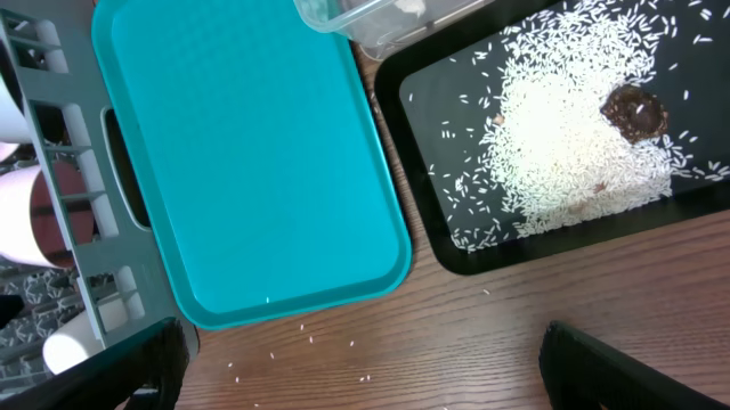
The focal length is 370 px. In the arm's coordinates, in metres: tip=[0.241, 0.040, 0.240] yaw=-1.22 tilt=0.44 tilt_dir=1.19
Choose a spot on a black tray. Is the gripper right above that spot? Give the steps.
Black tray: pixel (700, 198)
Where the gripper would land: (457, 207)
Error right in the image ~ 0.166 m
Error up in the image ~ 0.017 m
Image right, in the arm's axes = (cos(yaw), sin(yaw)) = (cos(-1.22), sin(-1.22)) = (0.344, -0.939)
Image up, in the arm's axes = (-sin(yaw), cos(yaw)) = (0.939, 0.344)
Move = error right * image right + error up * image up = 0.166 * (0.344, -0.939) + 0.017 * (0.939, 0.344) = (0.073, -0.150) m
New position = tip + move = (0.241, 0.040) + (0.073, -0.150) = (0.314, -0.110) m
Distance to move = sqrt(0.073**2 + (-0.150)**2) = 0.167 m
Lined up (within 0.02 m)? 0.167 >= 0.02, so no
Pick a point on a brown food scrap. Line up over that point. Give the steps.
Brown food scrap: pixel (634, 112)
Where the gripper would land: (457, 207)
Error right in the image ~ 0.118 m
Error up in the image ~ 0.076 m
Image right, in the arm's axes = (cos(yaw), sin(yaw)) = (cos(-1.22), sin(-1.22)) = (0.344, -0.939)
Image up, in the arm's axes = (-sin(yaw), cos(yaw)) = (0.939, 0.344)
Move = error right * image right + error up * image up = 0.118 * (0.344, -0.939) + 0.076 * (0.939, 0.344) = (0.112, -0.085) m
New position = tip + move = (0.241, 0.040) + (0.112, -0.085) = (0.353, -0.045) m
Distance to move = sqrt(0.112**2 + (-0.085)**2) = 0.141 m
Lined up before the move (within 0.02 m)? 0.141 >= 0.02, so no
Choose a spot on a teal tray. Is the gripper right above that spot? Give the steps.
Teal tray: pixel (240, 100)
Where the gripper would land: (457, 207)
Error right in the image ~ -0.229 m
Error up in the image ~ 0.102 m
Image right, in the arm's axes = (cos(yaw), sin(yaw)) = (cos(-1.22), sin(-1.22)) = (0.344, -0.939)
Image up, in the arm's axes = (-sin(yaw), cos(yaw)) = (0.939, 0.344)
Move = error right * image right + error up * image up = -0.229 * (0.344, -0.939) + 0.102 * (0.939, 0.344) = (0.017, 0.250) m
New position = tip + move = (0.241, 0.040) + (0.017, 0.250) = (0.258, 0.290) m
Distance to move = sqrt(0.017**2 + 0.250**2) = 0.251 m
Lined up (within 0.02 m)? 0.251 >= 0.02, so no
